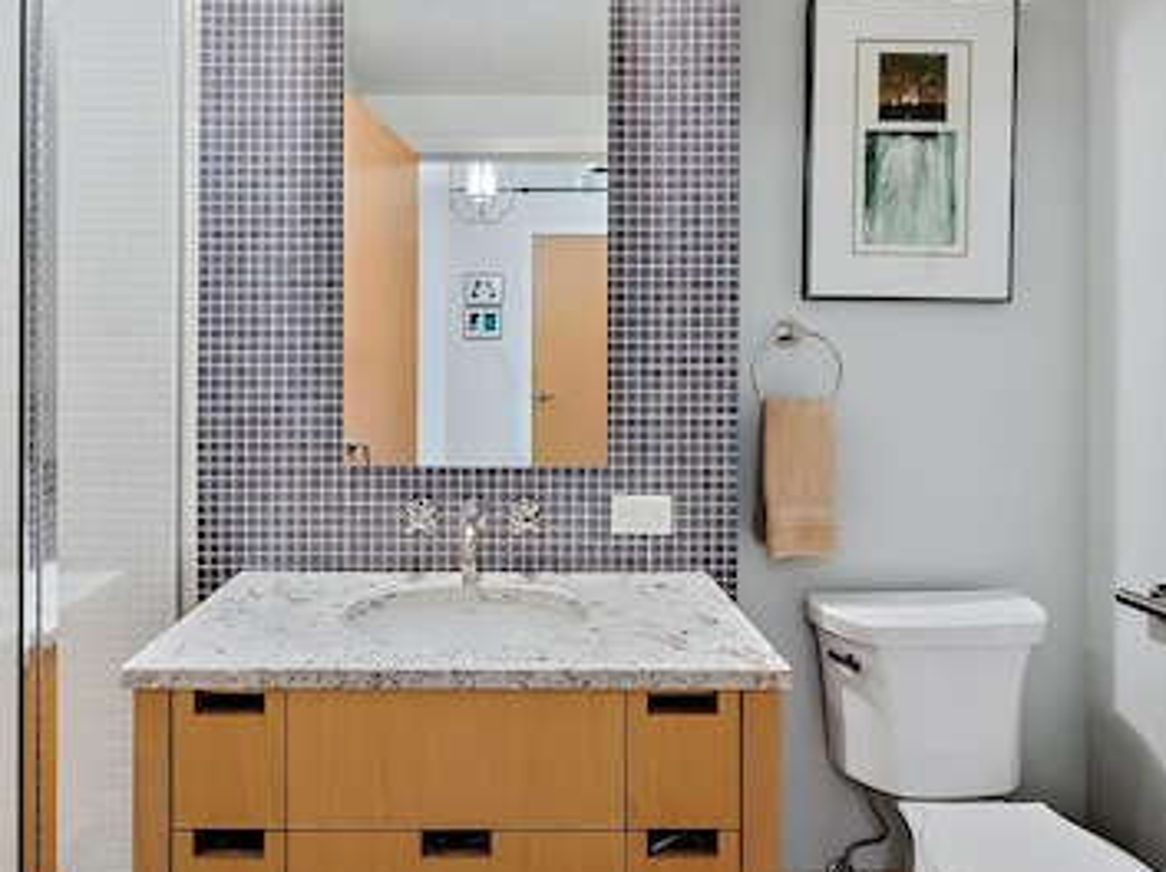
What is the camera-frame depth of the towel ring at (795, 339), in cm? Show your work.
Edge pixels: (749, 360), (844, 360)
Real size across the line of sight ≈ 21.6 cm
Size in the image = 844 − 749 = 95 px
Focal length ≈ 1150 px
Depth = focal length × real size / size in the image = 1150 × 21.6 / 95 = 261.5 cm
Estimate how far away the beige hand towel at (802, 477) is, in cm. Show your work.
Edge pixels: (798, 397), (798, 558)
Real size across the line of sight ≈ 34.7 cm
Size in the image = 558 − 397 = 161 px
Depth = focal length × real size / size in the image = 1150 × 34.7 / 161 = 247.9 cm
